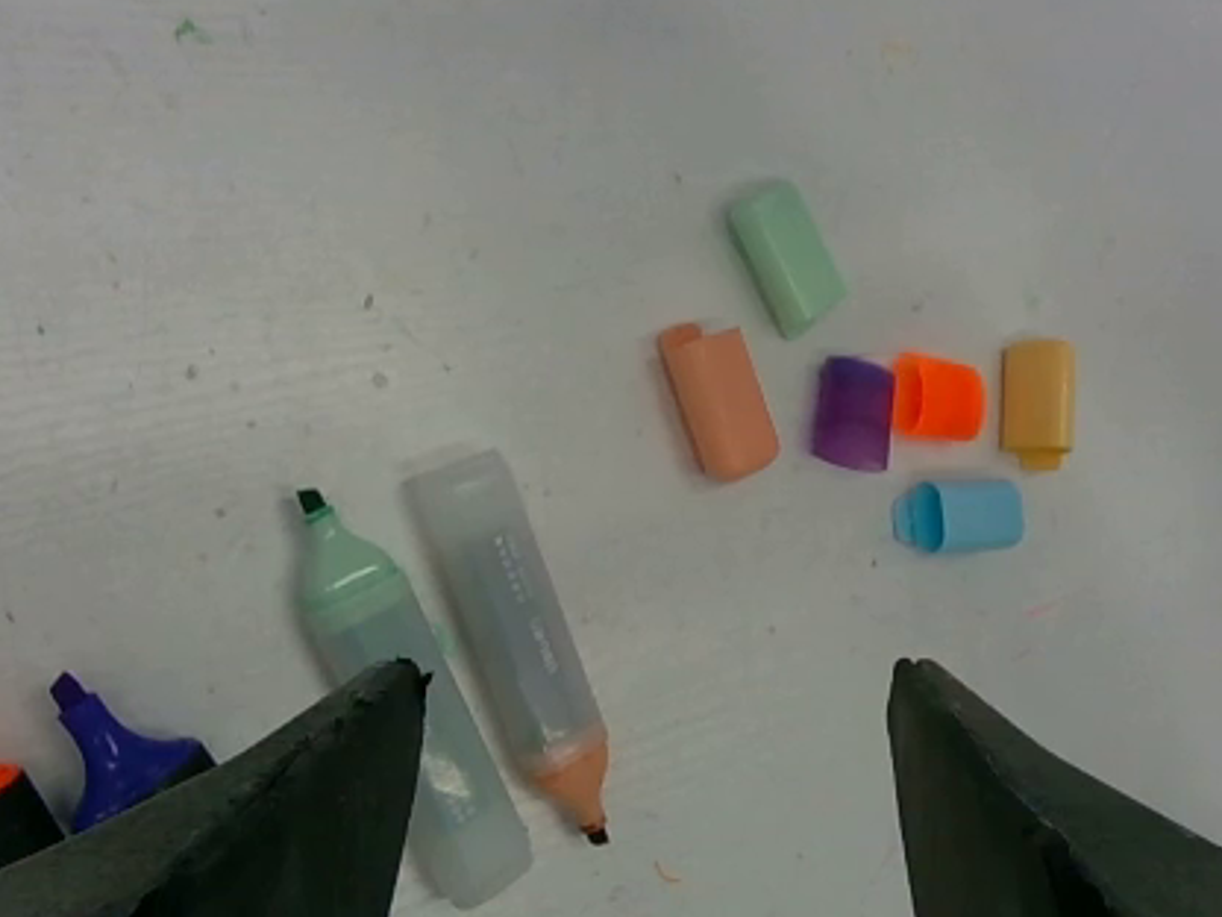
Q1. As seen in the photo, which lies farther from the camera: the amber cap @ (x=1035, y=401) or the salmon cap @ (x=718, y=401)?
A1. the amber cap

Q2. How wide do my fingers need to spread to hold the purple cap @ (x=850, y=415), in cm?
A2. 2.4 centimeters

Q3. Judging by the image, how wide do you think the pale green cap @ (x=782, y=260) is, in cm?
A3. 2.4 centimeters

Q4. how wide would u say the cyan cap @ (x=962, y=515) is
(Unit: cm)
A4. 2.4 centimeters

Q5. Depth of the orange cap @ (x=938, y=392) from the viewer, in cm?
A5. 36.9 centimeters

